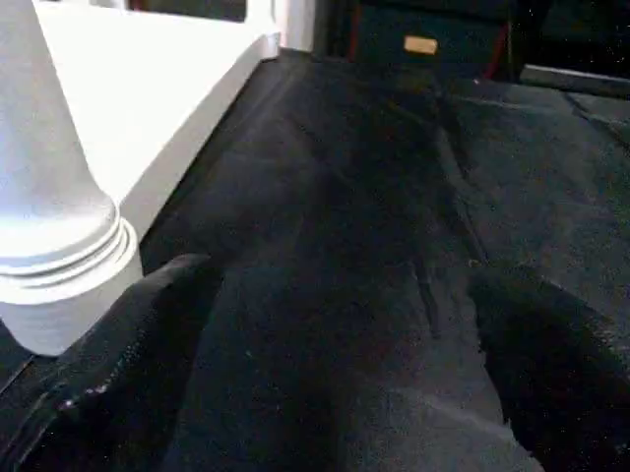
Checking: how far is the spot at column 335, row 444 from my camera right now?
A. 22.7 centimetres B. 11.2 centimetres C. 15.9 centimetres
C

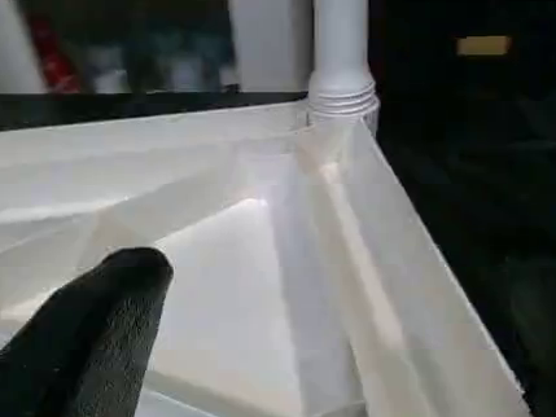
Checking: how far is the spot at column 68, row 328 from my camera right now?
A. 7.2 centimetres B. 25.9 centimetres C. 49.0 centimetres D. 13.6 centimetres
A

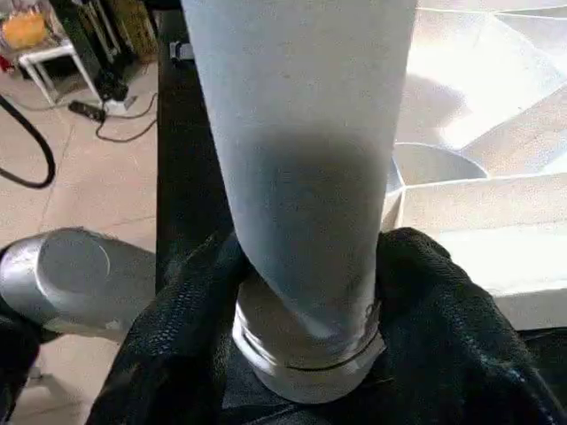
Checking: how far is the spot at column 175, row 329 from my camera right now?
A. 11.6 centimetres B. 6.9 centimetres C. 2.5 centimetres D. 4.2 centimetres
B

